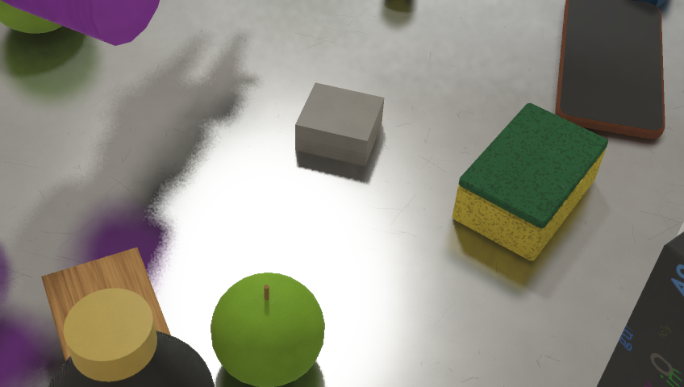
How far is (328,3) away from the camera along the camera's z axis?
731 mm

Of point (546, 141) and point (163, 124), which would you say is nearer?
point (546, 141)

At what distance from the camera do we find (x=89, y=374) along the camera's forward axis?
30.7cm

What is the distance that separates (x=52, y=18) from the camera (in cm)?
50.8

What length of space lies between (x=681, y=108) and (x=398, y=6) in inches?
9.15

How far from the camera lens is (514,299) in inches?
21.18

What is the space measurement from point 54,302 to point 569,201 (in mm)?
310

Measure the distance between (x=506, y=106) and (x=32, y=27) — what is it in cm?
35.2

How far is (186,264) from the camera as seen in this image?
1.792ft

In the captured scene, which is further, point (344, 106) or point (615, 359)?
point (344, 106)

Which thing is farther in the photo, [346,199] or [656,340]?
[346,199]

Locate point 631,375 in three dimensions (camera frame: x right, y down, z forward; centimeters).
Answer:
(12.5, 7.9, 39.1)

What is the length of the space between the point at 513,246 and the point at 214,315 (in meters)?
0.195

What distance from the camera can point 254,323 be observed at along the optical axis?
455 mm

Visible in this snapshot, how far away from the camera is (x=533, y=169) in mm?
559

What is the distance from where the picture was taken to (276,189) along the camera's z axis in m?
0.591

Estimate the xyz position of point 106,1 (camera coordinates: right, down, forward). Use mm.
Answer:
(-128, -105, 491)
